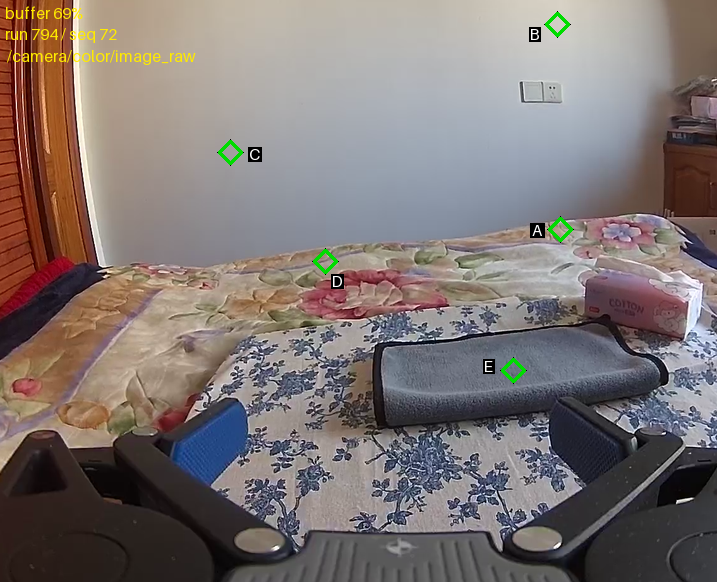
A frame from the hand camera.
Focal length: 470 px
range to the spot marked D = 1.035m
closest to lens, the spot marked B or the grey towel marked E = the grey towel marked E
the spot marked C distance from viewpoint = 1.746m
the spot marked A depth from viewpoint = 1.053m
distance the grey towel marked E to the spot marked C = 1.568m
